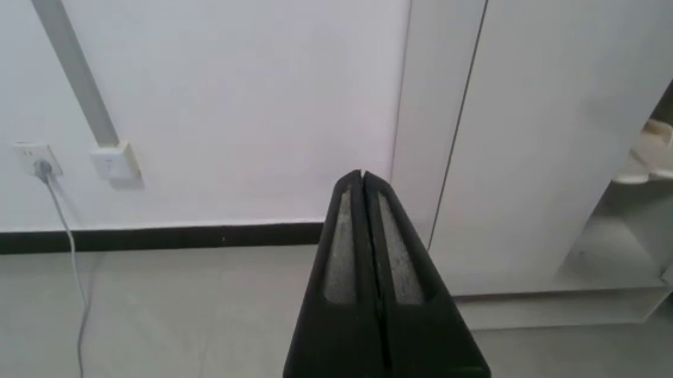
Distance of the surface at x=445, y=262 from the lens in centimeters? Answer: Approx. 68.0 cm.
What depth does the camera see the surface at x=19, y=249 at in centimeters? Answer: Approx. 94.2 cm.
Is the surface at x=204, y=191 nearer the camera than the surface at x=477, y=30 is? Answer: No.
